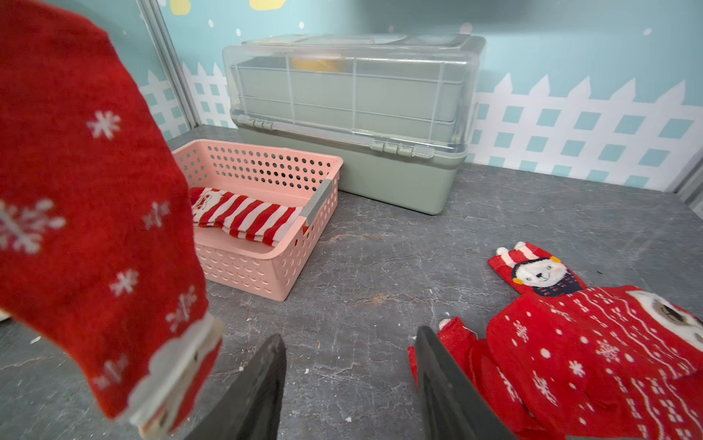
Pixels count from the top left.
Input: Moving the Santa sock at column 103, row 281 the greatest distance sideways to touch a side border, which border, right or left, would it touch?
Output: right
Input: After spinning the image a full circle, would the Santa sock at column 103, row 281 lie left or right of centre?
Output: left
